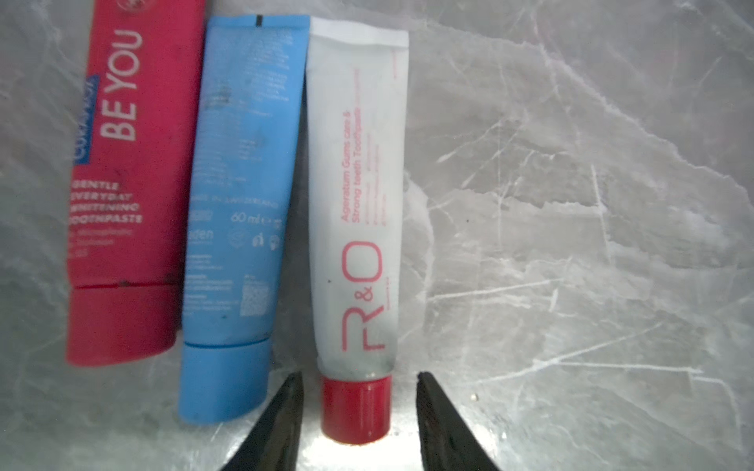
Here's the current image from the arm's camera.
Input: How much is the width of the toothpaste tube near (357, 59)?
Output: 3.6 cm
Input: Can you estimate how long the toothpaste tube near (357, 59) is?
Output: 15.9 cm
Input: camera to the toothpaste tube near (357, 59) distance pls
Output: 11.2 cm
